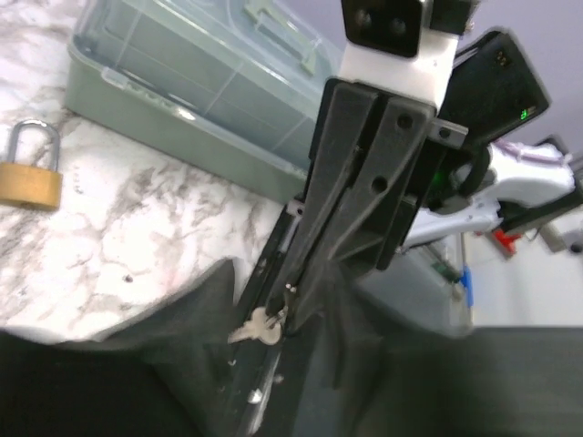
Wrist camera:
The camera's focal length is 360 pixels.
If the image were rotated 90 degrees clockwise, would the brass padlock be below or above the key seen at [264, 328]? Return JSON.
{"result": "above"}
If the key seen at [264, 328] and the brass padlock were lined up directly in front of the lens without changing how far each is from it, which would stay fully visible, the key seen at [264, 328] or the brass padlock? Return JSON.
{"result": "the key"}
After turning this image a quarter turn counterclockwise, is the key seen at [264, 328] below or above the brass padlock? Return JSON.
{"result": "above"}
